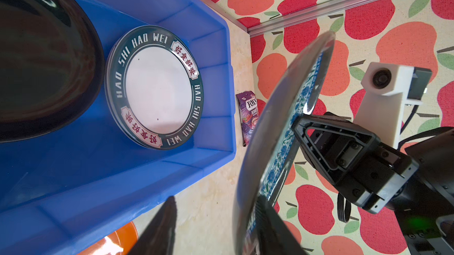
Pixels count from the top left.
Prompt: State whether the gripper appears to the left or right of the black plate at (38, 63) in the photo.
Response: Right

Prompt: Moving right, would the gripper be retreating from the blue plastic bin at (61, 186)?
Response: Yes

Prompt: If we drive the gripper forward 4 cm, do the fingertips go past the point where they'd be even with the black plate at (38, 63)?
Response: No

Prompt: Which way in the image, up or down, should the robot move the black plate at (38, 63) to put it at the blue plastic bin at (61, 186)?
Response: Down

